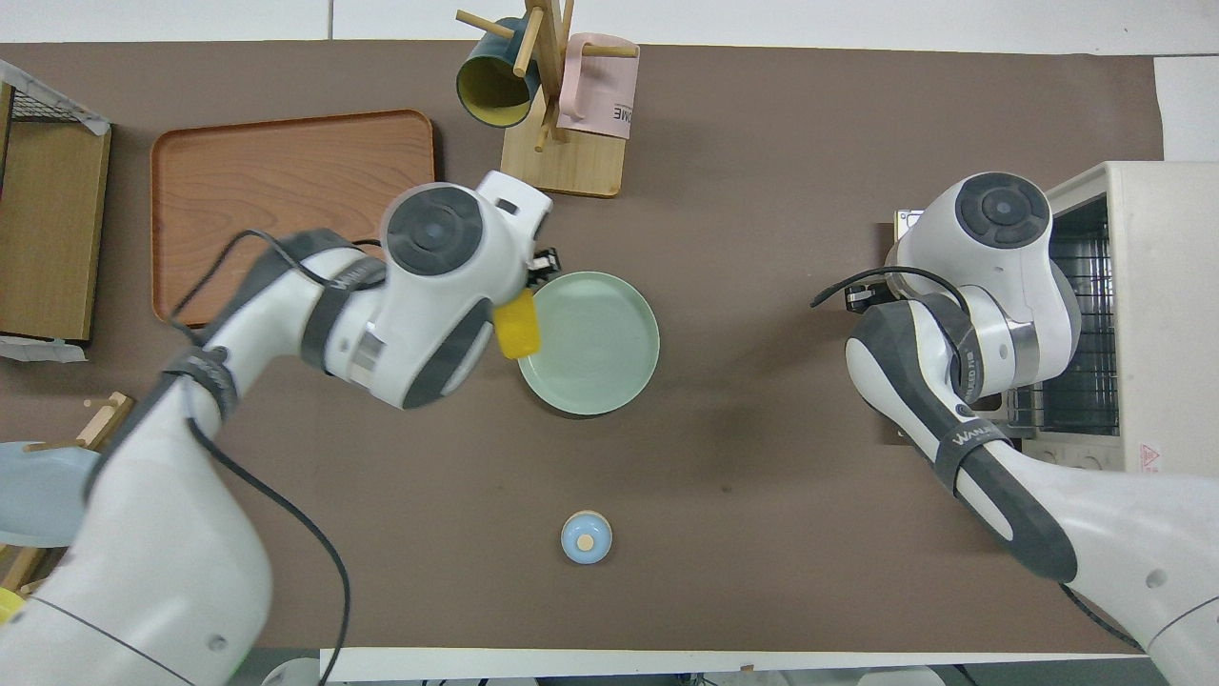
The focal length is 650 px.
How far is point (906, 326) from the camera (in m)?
0.531
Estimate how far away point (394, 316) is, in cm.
47.0
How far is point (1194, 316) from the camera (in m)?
0.655
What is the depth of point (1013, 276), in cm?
50.9
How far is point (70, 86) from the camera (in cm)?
88.2
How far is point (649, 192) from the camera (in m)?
0.874
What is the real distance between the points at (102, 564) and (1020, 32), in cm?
112.8
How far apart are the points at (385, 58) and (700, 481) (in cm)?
70.4
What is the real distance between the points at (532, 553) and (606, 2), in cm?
74.1
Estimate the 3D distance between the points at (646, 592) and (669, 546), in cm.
6.3
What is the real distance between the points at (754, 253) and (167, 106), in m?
0.815
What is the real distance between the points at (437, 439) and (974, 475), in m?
0.616
